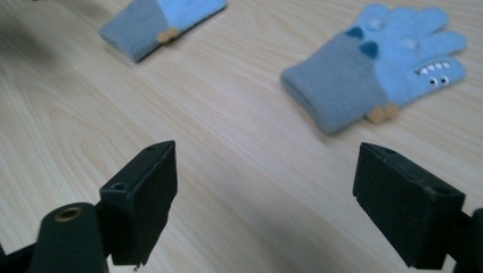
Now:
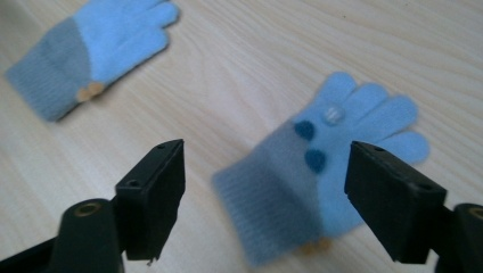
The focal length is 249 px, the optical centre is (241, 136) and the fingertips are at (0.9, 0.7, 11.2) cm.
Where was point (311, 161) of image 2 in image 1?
[366, 49]
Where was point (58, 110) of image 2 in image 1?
[142, 49]
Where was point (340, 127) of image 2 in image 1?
[383, 32]
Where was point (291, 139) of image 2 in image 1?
[344, 41]
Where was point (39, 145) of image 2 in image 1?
[123, 79]
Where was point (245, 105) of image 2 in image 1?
[297, 34]
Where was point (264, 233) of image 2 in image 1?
[338, 101]
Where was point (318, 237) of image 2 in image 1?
[385, 102]
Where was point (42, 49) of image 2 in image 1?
[128, 12]
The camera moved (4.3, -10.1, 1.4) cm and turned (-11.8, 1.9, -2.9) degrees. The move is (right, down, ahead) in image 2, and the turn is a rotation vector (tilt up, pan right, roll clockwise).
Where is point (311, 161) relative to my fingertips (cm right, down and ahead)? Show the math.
Same point in image 1: (366, 49)
Lens distortion: small
Corrected for the turn = (366, 49) rotated by (11.8, -1.9, 2.9) degrees = (373, -5)
Parallax in y = -5 - 161 = -166 px
Pixels from centre = -5 - 136 = -141 px
Depth = (focal length · move down - pixels from centre · move ahead) / parallax = (249 · (-10.1) - (-141) · 1.4) / (-166) = (-2514.9 - (-197.4)) / (-166) = -2317.5 / (-166) = 14.0 cm
Right of the camera = (x - centre x) · depth / focal length = (311 - 241) · 14.0 / 249 = 3.9 cm
Down from the camera = (y - centre y) · depth / focal length = (161 - 136) · 14.0 / 249 = 1.4 cm
Offset = (right, down, depth) - fingertips = (3.9, 1.4, 14.0) - (0.9, 0.7, 11.2) = (3.0, 0.7, 2.8) cm
Would closing now pinch that exact spot? no
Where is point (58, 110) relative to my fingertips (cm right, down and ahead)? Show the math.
Same point in image 1: (142, 49)
Lens distortion: small
Corrected for the turn = (142, 49) rotated by (11.8, -1.9, 2.9) degrees = (128, -22)
Parallax in y = -22 - 110 = -132 px
Pixels from centre = -22 - 136 = -158 px
Depth = (focal length · move down - pixels from centre · move ahead) / parallax = (249 · (-10.1) - (-158) · 1.4) / (-132) = (-2514.9 - (-221.2)) / (-132) = -2293.7 / (-132) = 17.4 cm
Right of the camera = (x - centre x) · depth / focal length = (58 - 241) · 17.4 / 249 = -12.8 cm
Down from the camera = (y - centre y) · depth / focal length = (110 - 136) · 17.4 / 249 = -1.8 cm
Offset = (right, down, depth) - fingertips = (-12.8, -1.8, 17.4) - (0.9, 0.7, 11.2) = (-13.7, -2.5, 6.2) cm
Would closing now pinch that exact spot? no
